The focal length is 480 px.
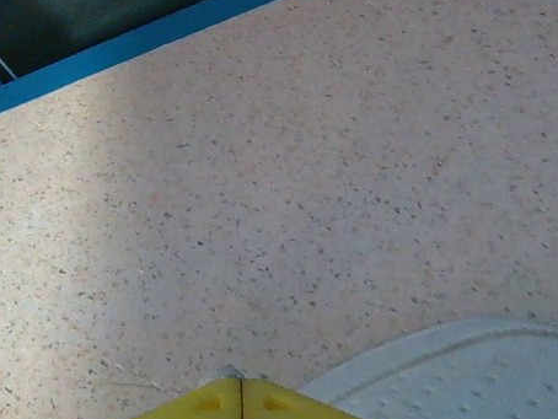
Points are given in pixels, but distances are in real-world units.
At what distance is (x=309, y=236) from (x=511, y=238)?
10.1cm

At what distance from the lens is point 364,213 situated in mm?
272

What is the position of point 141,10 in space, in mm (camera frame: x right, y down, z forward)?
(-132, -191, 457)

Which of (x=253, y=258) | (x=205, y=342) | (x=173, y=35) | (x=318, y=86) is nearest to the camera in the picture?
(x=205, y=342)

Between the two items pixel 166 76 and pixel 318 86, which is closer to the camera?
pixel 318 86

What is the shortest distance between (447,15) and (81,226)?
292 mm

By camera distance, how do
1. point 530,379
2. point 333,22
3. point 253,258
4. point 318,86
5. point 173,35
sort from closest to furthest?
point 530,379, point 253,258, point 318,86, point 333,22, point 173,35

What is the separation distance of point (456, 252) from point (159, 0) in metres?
0.363

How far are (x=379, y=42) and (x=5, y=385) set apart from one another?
0.330m

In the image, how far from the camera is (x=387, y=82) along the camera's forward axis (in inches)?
12.73

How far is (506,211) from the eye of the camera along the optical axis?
0.252 meters

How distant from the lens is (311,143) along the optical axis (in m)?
0.311

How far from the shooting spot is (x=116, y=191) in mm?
333

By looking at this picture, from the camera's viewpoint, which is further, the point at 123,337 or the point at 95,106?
the point at 95,106

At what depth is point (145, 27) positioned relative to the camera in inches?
18.20

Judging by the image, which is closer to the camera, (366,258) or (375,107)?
(366,258)

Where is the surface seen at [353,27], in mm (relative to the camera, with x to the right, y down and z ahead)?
(54, -134, 365)

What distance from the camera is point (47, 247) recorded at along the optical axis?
12.56 inches

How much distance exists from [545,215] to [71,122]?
0.346 m

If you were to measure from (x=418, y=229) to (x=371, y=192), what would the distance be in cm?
3.5

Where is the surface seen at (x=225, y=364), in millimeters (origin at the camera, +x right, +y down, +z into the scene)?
(-27, 79, 242)

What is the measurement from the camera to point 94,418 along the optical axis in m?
0.241

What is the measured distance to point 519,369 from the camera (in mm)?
160
